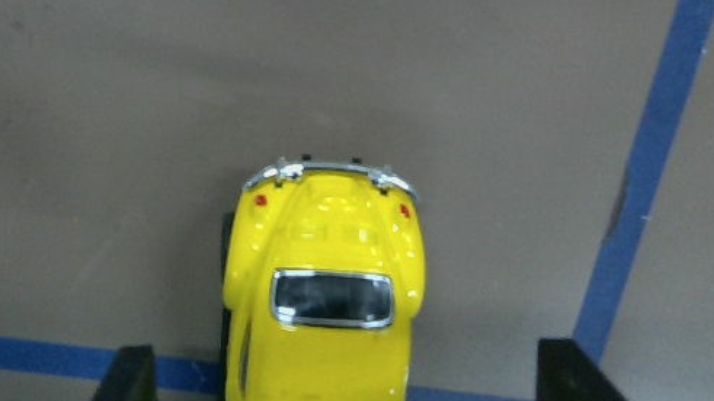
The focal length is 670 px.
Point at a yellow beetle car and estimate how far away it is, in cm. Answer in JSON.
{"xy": [323, 254], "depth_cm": 14.0}
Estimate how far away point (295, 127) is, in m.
0.163
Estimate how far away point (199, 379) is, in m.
0.180
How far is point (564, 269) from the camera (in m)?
0.175
